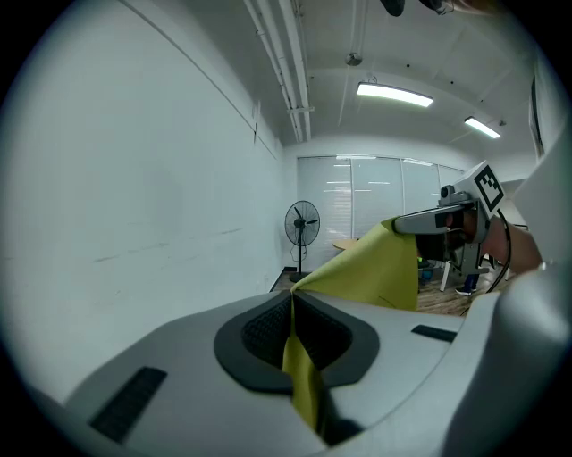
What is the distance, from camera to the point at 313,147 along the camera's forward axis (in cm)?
231.3

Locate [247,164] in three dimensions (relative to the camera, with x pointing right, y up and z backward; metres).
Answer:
(-0.365, 0.581, -1.181)

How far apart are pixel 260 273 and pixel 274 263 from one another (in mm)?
546

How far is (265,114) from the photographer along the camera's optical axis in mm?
1532

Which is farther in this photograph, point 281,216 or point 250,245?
point 281,216

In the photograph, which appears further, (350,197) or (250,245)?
(350,197)

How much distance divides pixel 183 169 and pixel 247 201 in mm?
684

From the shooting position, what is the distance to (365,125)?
203.4 centimetres

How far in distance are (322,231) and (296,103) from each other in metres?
2.058

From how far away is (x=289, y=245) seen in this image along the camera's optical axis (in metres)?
2.469

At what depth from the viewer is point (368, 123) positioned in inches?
79.27

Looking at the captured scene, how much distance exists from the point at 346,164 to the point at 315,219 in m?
1.200

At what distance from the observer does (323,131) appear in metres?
2.236

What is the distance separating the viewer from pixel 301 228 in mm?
2135

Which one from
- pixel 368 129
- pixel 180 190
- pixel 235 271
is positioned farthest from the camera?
pixel 368 129

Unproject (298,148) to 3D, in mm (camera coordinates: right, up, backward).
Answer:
(233, 1491, -2372)

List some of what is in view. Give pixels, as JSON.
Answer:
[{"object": "fabric", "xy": [298, 361]}]

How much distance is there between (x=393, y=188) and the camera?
2.078 metres
